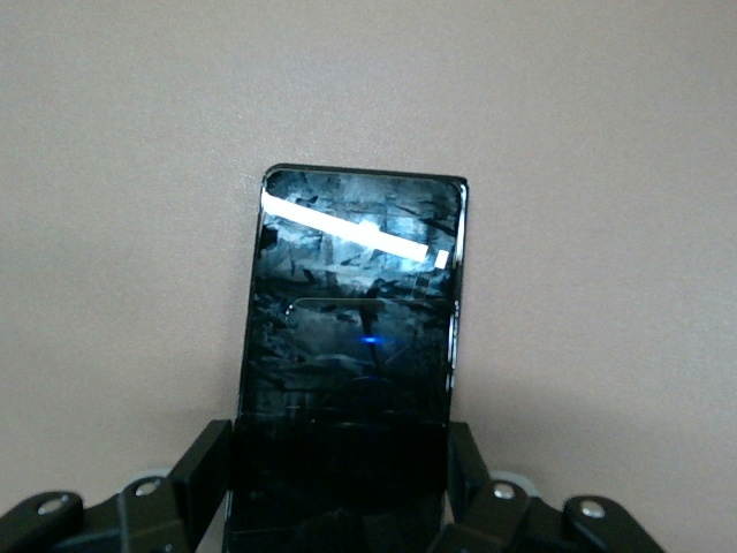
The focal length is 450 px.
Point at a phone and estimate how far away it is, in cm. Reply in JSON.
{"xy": [354, 304], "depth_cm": 15.0}
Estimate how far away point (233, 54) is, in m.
0.17
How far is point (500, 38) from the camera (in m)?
0.17
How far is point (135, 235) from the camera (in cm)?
16.4
